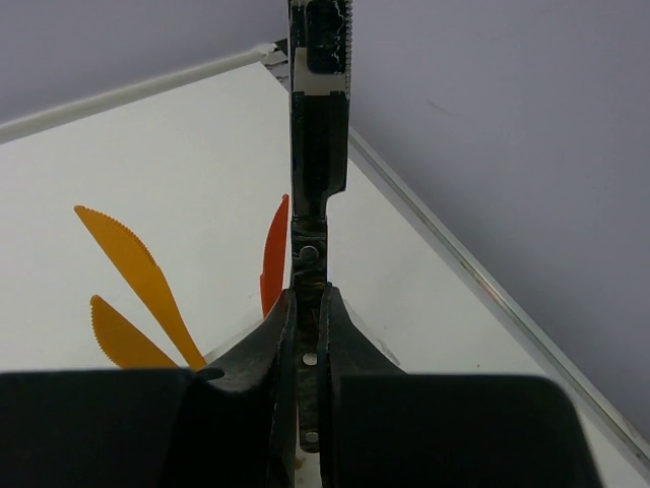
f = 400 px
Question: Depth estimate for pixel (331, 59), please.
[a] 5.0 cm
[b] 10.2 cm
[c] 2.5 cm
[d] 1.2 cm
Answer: b

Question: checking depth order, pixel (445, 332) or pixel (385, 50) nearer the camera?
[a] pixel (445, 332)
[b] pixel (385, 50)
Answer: a

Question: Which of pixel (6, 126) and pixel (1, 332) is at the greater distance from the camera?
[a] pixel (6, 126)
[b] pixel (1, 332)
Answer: a

